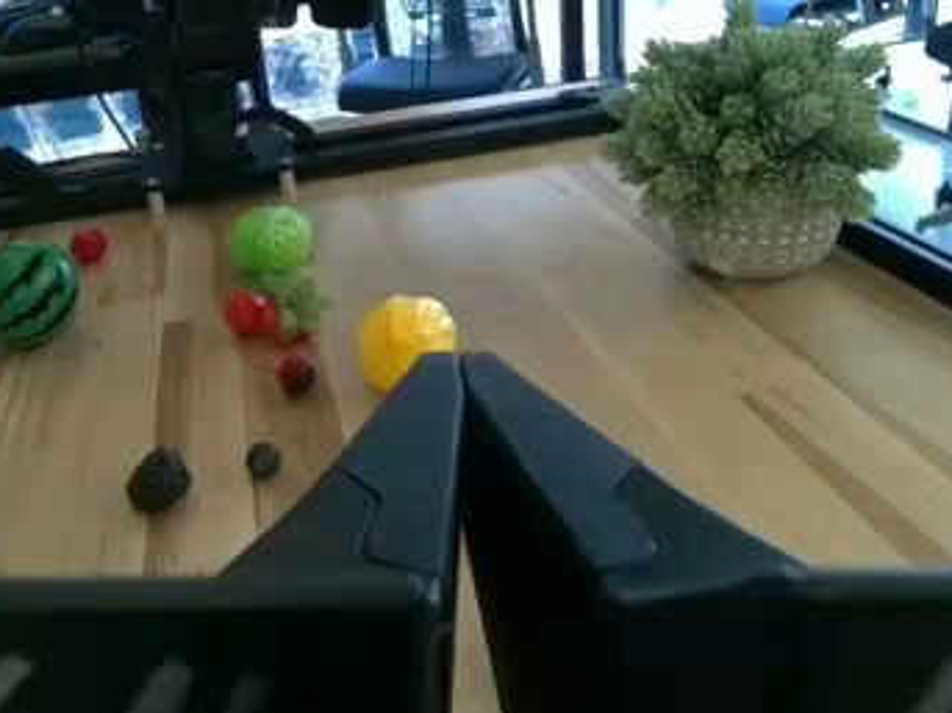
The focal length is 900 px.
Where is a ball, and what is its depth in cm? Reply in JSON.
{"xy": [26, 276], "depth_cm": 51.3}
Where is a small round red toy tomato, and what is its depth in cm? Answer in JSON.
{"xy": [95, 245], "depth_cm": 64.3}
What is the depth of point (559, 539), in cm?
6.3
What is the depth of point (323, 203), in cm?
68.8
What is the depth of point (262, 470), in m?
0.39
